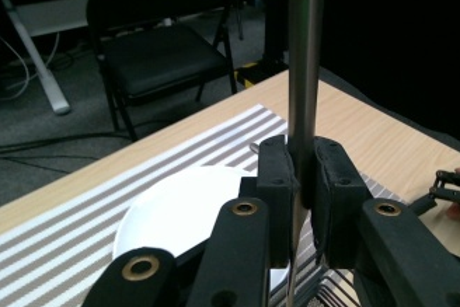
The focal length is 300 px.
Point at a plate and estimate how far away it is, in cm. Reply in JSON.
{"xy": [171, 215], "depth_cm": 36.8}
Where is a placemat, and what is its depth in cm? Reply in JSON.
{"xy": [41, 265], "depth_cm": 32.4}
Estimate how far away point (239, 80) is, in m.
1.722
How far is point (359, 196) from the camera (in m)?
0.077
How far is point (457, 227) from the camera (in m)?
0.377
